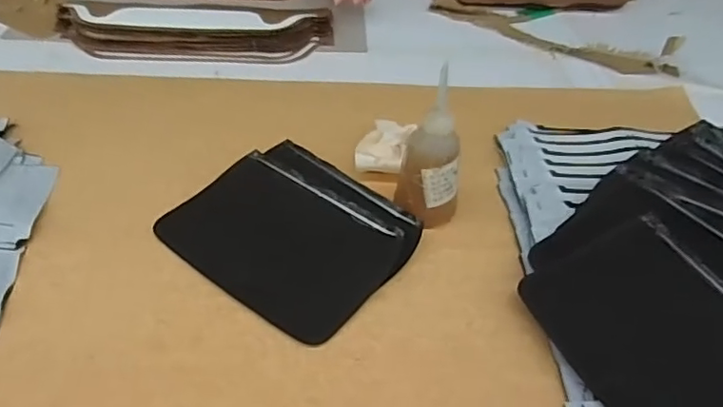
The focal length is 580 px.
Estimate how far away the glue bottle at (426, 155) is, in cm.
57.4
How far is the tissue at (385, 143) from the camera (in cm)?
67.7
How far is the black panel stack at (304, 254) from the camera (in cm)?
57.8
